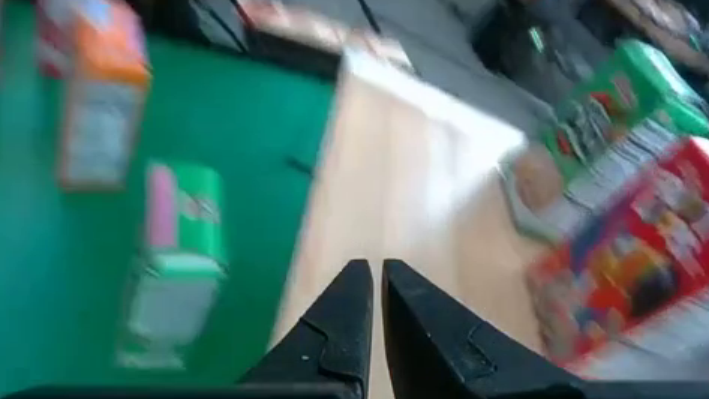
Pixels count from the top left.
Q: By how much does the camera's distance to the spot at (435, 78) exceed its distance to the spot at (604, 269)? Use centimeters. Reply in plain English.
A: The depth offset of the spot at (435, 78) relative to the spot at (604, 269) is 272.7 cm.
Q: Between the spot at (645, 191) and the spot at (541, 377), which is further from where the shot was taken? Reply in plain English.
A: Of the two, the spot at (541, 377) and the spot at (645, 191), the farther is the spot at (645, 191).
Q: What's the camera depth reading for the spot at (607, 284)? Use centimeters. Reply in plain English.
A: The z-distance from the camera to the spot at (607, 284) is 25.1 cm.
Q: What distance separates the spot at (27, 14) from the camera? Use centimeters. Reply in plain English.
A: Measured from the camera, the spot at (27, 14) is 47.1 cm away.
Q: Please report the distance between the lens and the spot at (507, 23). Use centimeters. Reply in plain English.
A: The spot at (507, 23) has a depth from the camera of 342.9 cm.
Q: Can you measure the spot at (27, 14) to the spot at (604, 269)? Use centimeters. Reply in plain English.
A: The estimated distance from the spot at (604, 269) to the spot at (27, 14) is 54.9 cm.
